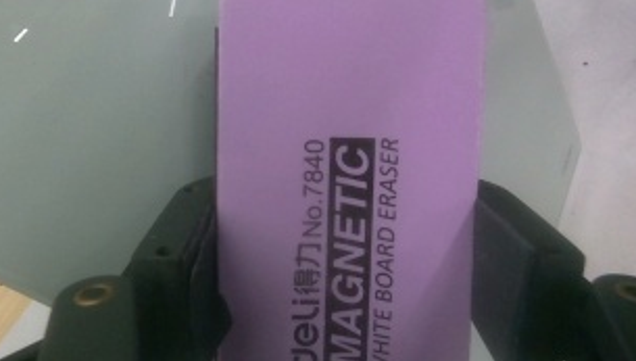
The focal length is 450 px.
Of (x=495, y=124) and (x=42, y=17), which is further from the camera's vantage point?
(x=495, y=124)

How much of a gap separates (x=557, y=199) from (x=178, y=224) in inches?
9.81

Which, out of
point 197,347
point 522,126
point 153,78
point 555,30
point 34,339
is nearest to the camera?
point 197,347

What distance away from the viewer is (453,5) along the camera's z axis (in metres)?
0.09

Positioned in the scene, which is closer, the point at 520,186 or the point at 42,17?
the point at 42,17

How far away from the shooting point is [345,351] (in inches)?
3.36

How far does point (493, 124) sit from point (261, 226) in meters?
0.15

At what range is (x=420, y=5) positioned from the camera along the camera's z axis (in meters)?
0.09

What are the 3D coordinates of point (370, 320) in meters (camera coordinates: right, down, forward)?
(0.010, 0.026, 0.085)

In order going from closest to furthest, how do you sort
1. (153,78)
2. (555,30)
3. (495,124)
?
1. (153,78)
2. (495,124)
3. (555,30)

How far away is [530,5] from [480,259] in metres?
0.19

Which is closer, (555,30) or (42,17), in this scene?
(42,17)

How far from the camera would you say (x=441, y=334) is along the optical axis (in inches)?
3.43

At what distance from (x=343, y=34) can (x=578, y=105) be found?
28.4 cm

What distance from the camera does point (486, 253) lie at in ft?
0.27

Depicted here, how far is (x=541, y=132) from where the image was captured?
0.797ft

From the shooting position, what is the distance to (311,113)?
84 millimetres

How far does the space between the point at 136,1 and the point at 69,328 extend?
0.08m

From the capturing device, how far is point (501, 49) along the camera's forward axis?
205 millimetres

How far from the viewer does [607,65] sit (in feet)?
1.05

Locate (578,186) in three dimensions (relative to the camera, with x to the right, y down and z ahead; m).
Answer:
(0.157, 0.004, 0.281)

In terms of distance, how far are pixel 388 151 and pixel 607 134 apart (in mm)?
272

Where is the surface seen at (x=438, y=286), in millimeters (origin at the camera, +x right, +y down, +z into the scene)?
(23, 20, 87)
